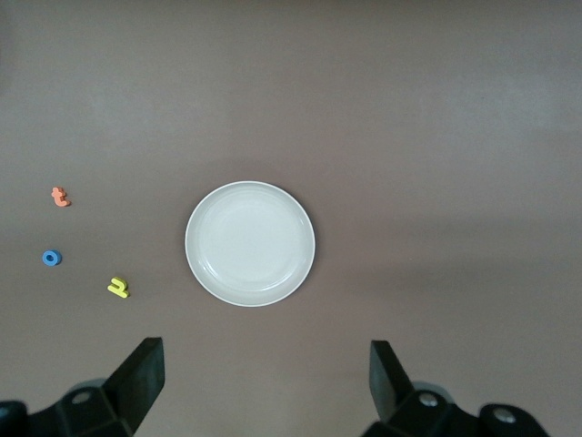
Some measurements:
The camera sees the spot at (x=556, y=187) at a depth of 21.3 inches.
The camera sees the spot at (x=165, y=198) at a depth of 21.7 inches.
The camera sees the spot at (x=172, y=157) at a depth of 21.2 inches.
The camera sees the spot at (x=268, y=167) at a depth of 21.3 inches.
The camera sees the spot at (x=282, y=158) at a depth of 21.2 inches.
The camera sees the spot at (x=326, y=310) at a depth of 22.9 inches.
